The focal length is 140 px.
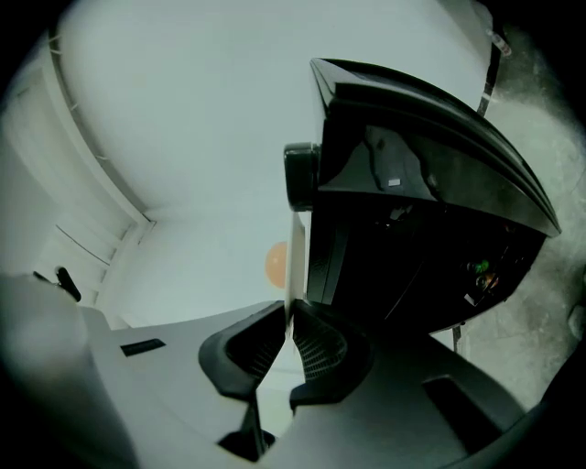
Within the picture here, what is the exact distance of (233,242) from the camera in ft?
3.04

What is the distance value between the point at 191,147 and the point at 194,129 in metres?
0.12

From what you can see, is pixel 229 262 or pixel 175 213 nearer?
pixel 229 262

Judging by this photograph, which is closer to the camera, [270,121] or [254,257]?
[270,121]

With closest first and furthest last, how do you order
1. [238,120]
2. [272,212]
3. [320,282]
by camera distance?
1. [320,282]
2. [238,120]
3. [272,212]

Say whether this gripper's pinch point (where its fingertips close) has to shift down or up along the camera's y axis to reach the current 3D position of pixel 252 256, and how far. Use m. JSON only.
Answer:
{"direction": "down", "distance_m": 0.097}

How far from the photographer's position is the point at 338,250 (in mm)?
122

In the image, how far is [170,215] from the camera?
1.09 metres

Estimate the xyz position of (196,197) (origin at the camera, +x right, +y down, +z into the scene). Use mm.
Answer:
(-756, -279, 924)

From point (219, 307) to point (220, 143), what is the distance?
920mm

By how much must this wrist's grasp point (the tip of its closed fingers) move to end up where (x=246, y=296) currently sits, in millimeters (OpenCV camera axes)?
(-261, 303, 614)

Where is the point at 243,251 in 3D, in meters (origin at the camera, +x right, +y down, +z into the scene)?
(-0.338, 0.120, 0.880)

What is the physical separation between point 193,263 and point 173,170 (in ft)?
2.20

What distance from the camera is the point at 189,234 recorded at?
3.275 feet

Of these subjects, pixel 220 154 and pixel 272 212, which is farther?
pixel 272 212

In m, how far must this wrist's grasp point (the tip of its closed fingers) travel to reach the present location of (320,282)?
0.05

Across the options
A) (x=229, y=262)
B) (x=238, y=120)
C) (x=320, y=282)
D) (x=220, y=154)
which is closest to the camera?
(x=320, y=282)

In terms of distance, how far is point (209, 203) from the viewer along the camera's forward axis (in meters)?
0.98

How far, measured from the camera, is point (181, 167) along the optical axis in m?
0.71

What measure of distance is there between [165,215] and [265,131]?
1299mm

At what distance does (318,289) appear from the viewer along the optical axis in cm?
15.2

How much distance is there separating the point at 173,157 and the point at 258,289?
3.264ft

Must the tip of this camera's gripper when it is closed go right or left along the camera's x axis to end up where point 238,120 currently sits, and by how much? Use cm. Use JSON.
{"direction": "left", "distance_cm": 26.3}

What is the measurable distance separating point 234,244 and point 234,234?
87 mm

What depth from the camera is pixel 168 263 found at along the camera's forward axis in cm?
86.5

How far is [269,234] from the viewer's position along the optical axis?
93.6 cm

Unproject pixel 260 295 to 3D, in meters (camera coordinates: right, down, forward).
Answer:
(-0.187, 0.346, 0.722)
